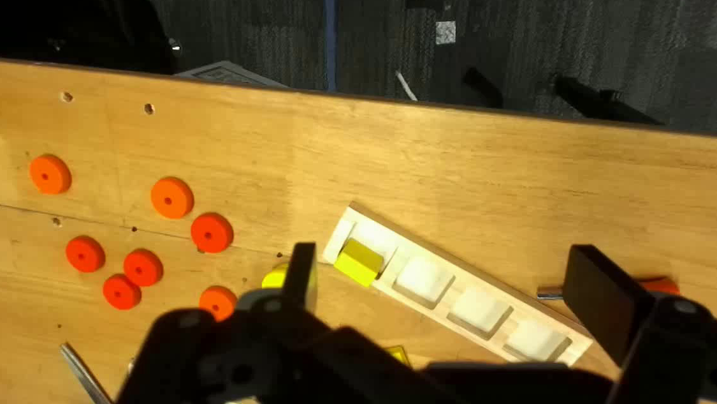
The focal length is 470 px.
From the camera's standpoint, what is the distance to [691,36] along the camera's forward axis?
1.04 m

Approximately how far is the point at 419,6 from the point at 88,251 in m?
0.98

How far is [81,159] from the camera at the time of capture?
427mm

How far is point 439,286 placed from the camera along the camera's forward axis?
386mm

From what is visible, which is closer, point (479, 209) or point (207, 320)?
point (207, 320)

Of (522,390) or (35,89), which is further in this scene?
(35,89)

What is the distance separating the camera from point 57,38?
1.13 m

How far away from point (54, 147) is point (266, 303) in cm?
41.3

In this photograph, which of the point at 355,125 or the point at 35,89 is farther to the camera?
the point at 35,89

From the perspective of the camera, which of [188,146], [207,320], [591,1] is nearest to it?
[207,320]

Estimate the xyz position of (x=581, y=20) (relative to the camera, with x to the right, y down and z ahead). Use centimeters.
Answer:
(51.6, -42.0, 108.4)

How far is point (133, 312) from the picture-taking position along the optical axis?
490 millimetres

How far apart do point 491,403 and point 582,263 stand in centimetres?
8.3

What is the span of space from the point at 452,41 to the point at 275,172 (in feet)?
3.03

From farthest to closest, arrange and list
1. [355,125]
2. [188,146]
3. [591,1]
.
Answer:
1. [591,1]
2. [188,146]
3. [355,125]

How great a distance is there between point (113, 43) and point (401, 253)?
119.4 centimetres

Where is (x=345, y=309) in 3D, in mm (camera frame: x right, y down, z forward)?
(-12, 97, 422)

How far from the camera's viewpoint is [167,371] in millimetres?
91

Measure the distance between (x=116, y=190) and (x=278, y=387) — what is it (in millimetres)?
381

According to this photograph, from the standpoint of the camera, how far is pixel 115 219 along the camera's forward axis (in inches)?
17.57

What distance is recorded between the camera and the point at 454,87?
3.936ft

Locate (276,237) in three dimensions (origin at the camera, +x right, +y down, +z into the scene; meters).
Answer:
(-0.072, 0.031, 0.409)

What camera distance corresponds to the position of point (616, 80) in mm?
1104
